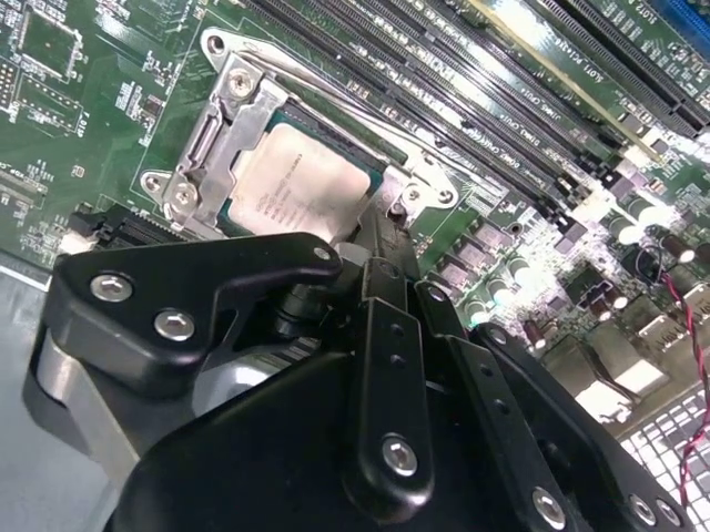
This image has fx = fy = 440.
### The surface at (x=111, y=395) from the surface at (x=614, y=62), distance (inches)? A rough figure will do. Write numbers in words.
six inches

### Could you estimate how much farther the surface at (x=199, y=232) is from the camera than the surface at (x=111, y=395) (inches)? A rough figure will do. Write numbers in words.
four inches

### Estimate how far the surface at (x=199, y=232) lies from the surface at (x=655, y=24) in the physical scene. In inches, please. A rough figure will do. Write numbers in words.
seven inches

